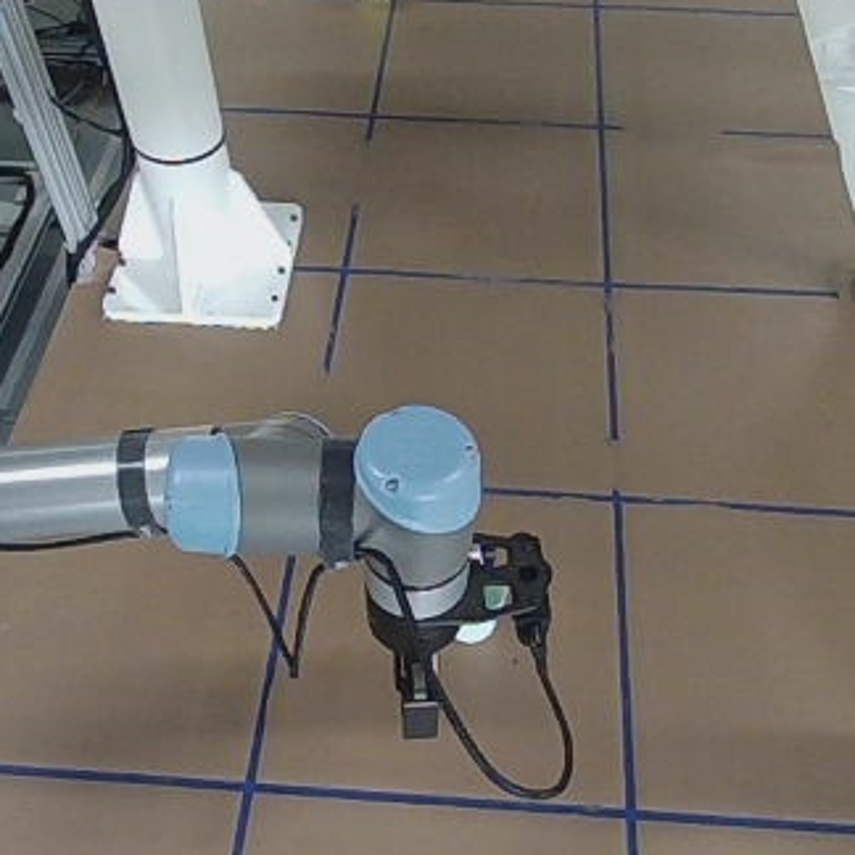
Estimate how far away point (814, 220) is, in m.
1.561
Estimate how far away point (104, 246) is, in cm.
145.8
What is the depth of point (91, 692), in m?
1.086
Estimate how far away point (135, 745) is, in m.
1.052
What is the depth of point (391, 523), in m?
0.588
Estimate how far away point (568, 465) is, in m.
1.267
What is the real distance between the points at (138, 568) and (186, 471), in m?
0.631
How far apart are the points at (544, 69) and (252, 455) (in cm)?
147.5
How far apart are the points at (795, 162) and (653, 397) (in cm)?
60.3
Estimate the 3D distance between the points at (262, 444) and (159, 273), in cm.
95.2
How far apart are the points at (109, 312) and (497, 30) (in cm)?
99.3
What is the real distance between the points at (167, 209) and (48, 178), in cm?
17.0
